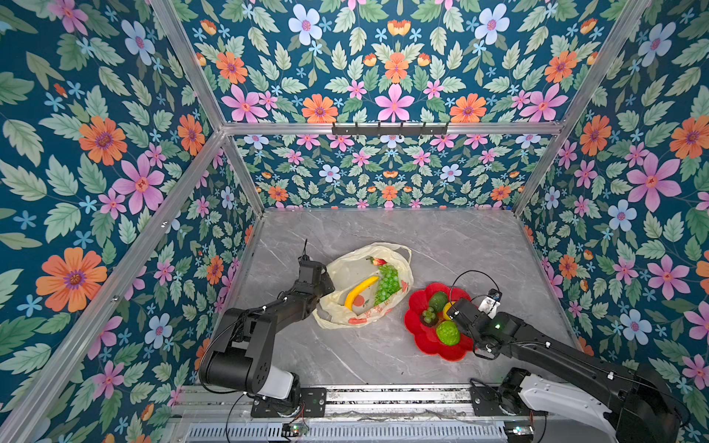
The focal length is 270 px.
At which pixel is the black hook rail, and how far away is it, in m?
(425, 131), 0.930 m
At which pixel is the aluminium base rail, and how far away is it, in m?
(439, 401), 0.767 m
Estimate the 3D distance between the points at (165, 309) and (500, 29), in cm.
117.9
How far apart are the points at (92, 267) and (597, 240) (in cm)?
129.1
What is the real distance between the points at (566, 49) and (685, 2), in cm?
22.8
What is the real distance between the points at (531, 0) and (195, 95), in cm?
98.2
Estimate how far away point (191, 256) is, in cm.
83.8
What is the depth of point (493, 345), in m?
0.568
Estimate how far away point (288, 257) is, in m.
1.072
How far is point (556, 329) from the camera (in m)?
0.892
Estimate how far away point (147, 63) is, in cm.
66.8
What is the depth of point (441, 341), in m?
0.831
